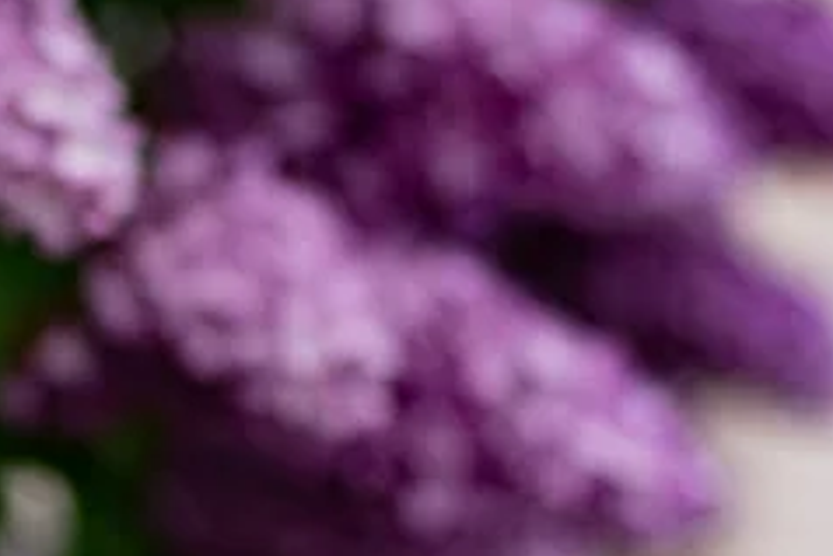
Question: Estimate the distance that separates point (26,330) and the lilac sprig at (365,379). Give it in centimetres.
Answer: About 10.0 cm apart.

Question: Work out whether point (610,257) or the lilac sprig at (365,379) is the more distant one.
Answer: Point (610,257) is further.

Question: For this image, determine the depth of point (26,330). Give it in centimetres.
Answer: 98.4 cm or so.

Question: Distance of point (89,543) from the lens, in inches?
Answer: 41.3 in from the camera.

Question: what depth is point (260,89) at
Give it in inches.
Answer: 38.7 in or so.

